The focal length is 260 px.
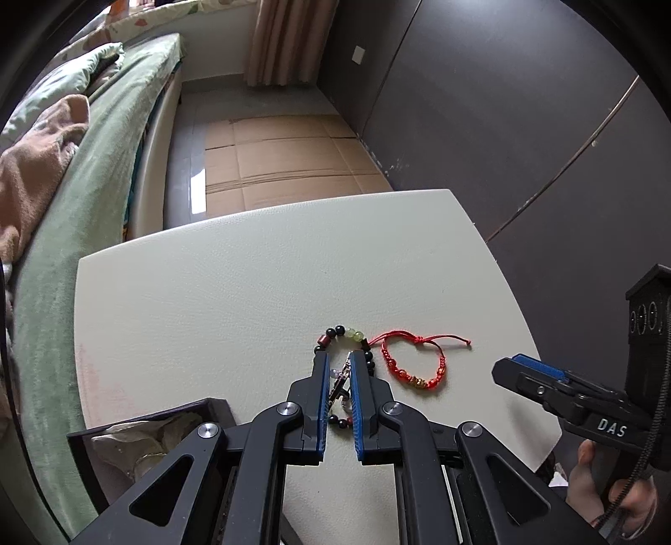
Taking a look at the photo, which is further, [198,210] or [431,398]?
[198,210]

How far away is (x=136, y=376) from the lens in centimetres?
13.7

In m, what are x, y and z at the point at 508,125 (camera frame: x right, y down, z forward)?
(0.422, -0.407, 0.431)

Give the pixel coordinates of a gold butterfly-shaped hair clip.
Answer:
(341, 380)

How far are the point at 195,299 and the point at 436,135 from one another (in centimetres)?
80.8

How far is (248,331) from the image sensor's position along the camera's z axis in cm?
17.5

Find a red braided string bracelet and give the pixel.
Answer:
[413, 365]

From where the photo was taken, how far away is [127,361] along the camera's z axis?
13.9 cm

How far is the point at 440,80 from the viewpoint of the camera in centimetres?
54.7

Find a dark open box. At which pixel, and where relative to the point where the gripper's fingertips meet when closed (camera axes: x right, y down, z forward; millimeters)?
(147, 436), offset (-96, 39, -42)

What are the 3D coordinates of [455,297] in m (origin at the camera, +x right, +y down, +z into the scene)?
(0.114, 0.005, 0.232)

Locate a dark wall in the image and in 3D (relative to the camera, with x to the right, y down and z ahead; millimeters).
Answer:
[524,126], at (441, -389, 391)

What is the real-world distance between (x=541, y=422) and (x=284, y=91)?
1.70 metres

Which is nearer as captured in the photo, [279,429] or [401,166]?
[279,429]

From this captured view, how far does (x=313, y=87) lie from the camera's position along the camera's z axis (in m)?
1.23

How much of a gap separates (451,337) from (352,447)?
0.12m

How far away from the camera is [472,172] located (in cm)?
59.3

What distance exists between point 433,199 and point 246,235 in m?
0.22

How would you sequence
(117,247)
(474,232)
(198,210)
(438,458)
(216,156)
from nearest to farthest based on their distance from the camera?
(438,458) < (117,247) < (474,232) < (198,210) < (216,156)

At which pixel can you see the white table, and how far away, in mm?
(210, 302), 176 mm

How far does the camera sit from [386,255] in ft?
0.76

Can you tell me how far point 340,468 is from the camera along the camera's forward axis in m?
0.15
